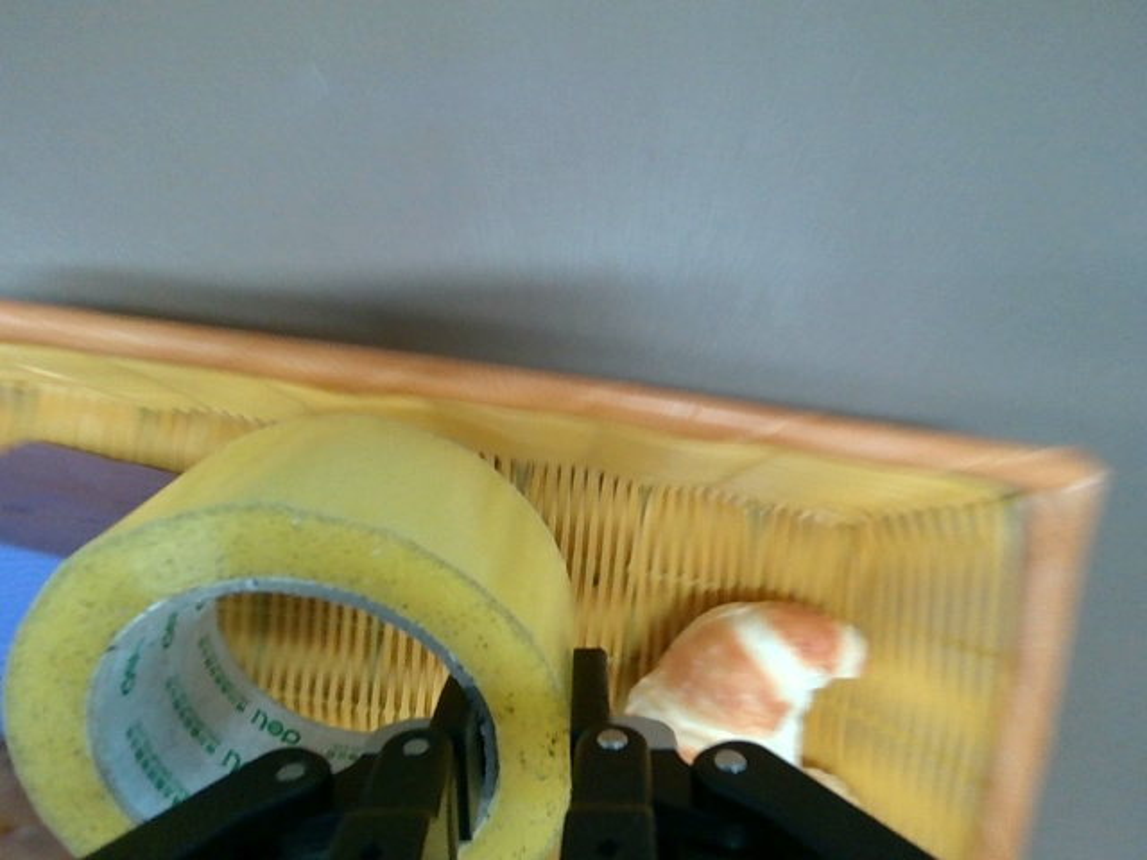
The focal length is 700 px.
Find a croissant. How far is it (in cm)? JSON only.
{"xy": [744, 672], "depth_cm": 22.0}
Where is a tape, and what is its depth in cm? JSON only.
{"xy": [307, 558], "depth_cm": 11.2}
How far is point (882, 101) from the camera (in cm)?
23.0
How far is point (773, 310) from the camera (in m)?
0.24
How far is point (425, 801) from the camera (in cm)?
9.8
